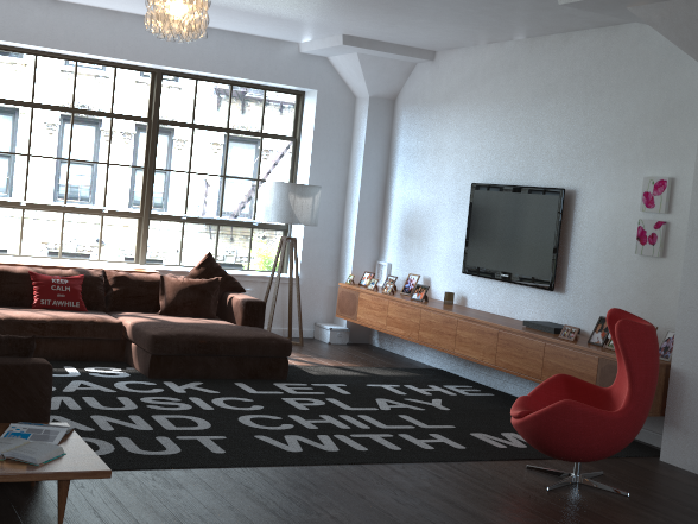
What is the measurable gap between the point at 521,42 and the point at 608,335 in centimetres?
288

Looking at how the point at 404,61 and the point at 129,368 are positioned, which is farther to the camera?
the point at 404,61

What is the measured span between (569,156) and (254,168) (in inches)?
150

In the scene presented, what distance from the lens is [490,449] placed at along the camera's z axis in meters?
6.61

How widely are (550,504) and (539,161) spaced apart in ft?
12.5

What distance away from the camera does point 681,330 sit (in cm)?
670

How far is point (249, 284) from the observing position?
10.7 metres

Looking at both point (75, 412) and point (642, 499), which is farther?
point (75, 412)

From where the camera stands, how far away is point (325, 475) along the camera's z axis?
563 centimetres

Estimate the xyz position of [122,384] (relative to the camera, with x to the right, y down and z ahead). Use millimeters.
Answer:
(-1610, 871, 7547)

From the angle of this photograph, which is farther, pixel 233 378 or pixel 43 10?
pixel 43 10

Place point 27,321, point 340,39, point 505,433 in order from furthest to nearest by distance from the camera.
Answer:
point 340,39 > point 27,321 > point 505,433

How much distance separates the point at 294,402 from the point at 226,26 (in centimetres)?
419

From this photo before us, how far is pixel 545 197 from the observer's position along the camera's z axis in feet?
27.6

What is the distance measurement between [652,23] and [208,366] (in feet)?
13.2

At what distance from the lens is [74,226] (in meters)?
10.2

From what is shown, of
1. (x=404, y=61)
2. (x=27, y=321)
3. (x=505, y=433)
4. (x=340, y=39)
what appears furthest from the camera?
(x=404, y=61)

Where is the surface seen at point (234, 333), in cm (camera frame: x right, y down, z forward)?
(-89, 56, 824)

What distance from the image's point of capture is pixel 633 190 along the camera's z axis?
7620mm

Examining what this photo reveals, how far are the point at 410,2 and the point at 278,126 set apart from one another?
342 centimetres

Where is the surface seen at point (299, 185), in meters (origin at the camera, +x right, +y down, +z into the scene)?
(-0.47, -0.73, 10.12)

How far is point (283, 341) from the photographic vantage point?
27.3ft

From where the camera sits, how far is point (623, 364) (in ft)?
20.2
